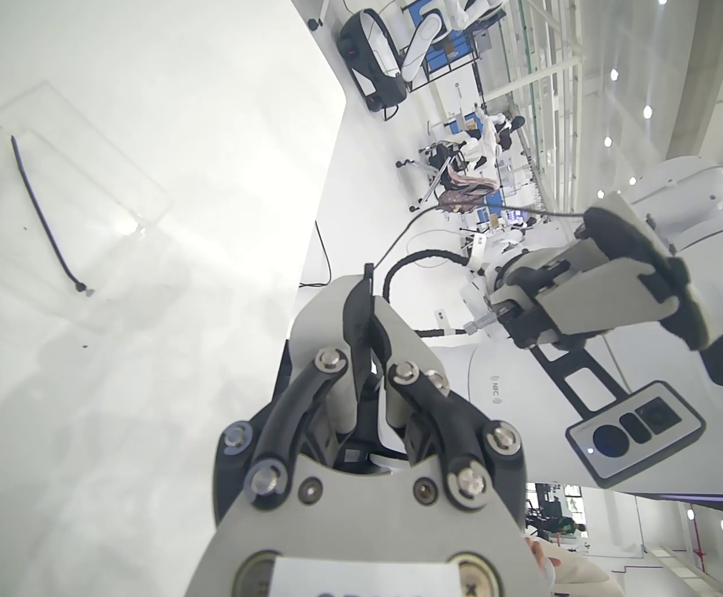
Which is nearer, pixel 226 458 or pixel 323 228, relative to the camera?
pixel 226 458

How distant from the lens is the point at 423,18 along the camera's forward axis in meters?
2.024

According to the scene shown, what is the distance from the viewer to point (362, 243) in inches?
80.89

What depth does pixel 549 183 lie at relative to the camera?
5054 millimetres

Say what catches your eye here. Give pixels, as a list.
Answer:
- clear plastic sleeve (99, 184)

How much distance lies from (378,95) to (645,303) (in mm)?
2898

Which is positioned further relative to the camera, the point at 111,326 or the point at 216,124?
the point at 216,124

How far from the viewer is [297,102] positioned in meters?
0.419

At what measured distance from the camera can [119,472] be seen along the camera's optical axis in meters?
0.171

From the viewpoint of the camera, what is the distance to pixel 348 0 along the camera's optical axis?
246.8 centimetres

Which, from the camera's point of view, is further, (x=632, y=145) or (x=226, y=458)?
(x=632, y=145)

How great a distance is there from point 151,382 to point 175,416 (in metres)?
0.032

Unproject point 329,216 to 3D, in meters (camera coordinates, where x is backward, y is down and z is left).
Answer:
(-1.768, -0.527, 0.201)

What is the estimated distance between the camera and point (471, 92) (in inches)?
161.51

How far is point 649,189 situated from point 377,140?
8.576ft

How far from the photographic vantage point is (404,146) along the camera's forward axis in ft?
10.524

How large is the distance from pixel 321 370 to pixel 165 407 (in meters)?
0.188

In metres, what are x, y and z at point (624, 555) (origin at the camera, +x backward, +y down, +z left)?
(-3.313, 3.742, -3.792)
